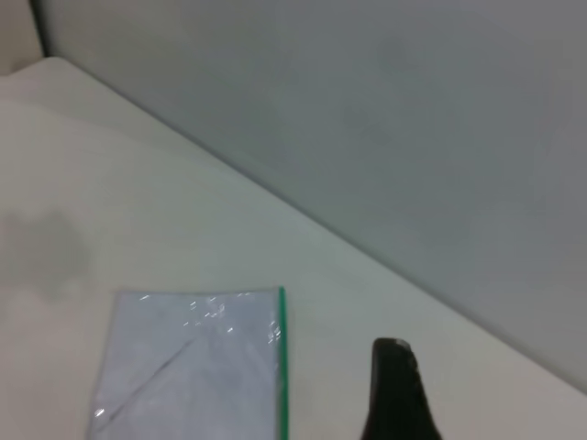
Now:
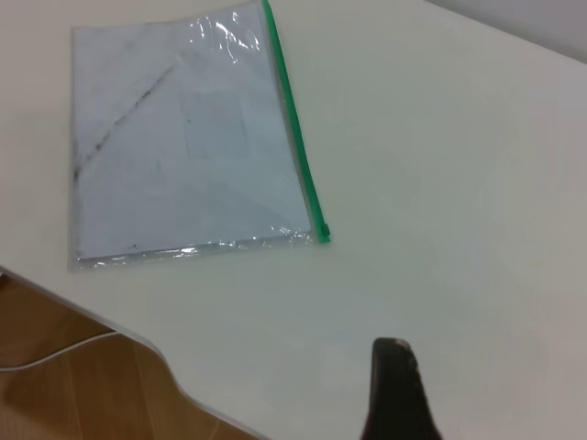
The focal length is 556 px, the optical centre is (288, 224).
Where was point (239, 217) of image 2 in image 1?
out of view
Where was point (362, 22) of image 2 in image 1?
[365, 314]
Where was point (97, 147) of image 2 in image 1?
[111, 418]
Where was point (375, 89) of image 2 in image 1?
[363, 389]
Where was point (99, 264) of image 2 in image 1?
out of view
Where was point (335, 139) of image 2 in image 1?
out of view
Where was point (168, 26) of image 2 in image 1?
[198, 297]
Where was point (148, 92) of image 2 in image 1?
[166, 364]
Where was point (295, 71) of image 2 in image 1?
[297, 358]
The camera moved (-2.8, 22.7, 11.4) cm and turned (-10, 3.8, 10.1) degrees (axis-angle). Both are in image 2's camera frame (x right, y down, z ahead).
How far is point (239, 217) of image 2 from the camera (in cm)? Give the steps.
In image 1: out of view, so can't triangulate
Depth by eye ≈ 54.1 cm
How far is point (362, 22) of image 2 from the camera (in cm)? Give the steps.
In image 1: (365, 314)
Lens distortion: small
With the camera's turn undone = (365, 314) rotated by (10, -3.8, -10.1) degrees = (333, 205)
Disparity in y = 205 − 22 = 183 px
Pixels from centre = 205 − 224 = -19 px
Depth = (focal length × move down − pixels from centre × move ahead) ÷ disparity = (556 × 22.7 − (-19) × 11.4) ÷ 183 = (12621.2 − (-216.6)) ÷ 183 = 12837.8 ÷ 183 = 70.2 cm
